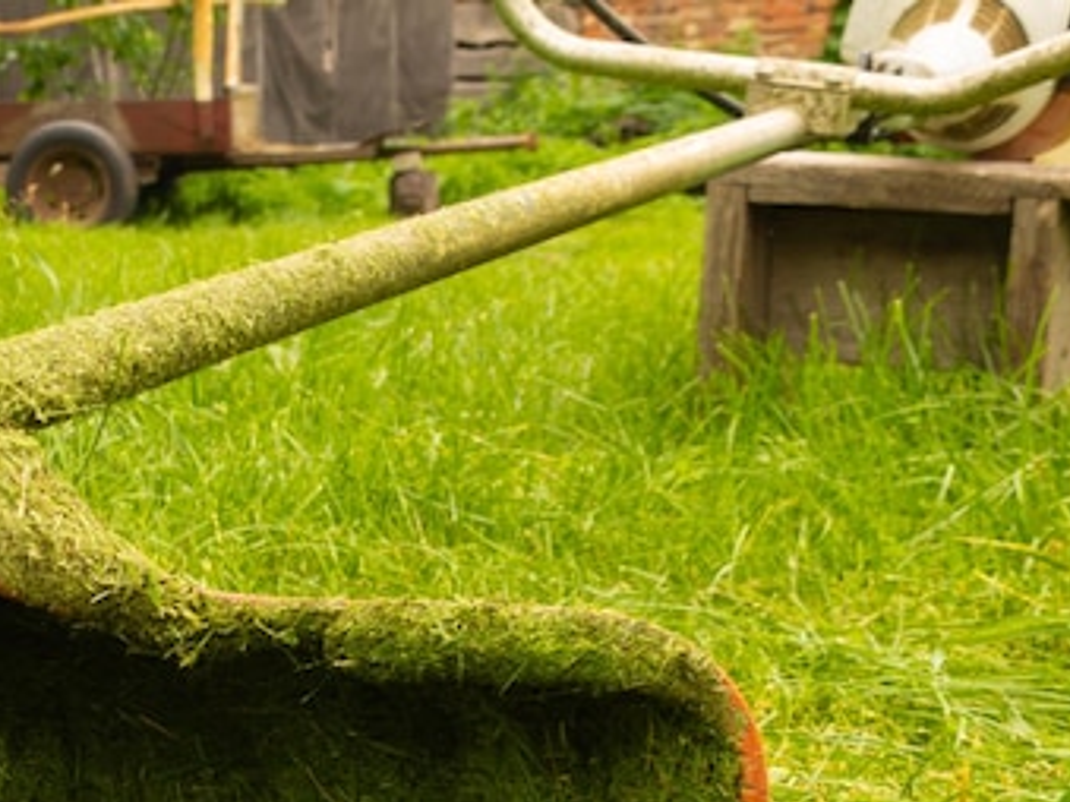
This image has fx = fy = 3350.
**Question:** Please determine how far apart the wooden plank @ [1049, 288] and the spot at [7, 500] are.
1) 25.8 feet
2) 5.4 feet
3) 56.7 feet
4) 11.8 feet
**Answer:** 2

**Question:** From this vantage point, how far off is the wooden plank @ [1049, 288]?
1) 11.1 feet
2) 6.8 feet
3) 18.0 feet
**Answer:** 1

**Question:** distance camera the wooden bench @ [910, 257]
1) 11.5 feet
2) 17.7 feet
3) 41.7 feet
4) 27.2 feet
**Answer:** 1

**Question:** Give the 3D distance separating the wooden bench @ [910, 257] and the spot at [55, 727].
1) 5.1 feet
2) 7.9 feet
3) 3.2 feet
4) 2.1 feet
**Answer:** 1

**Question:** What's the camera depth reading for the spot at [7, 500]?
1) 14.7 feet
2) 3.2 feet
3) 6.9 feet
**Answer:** 3

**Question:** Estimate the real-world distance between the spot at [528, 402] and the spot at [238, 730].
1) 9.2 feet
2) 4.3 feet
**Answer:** 2

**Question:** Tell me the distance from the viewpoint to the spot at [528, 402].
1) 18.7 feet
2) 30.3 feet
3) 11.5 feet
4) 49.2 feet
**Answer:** 3

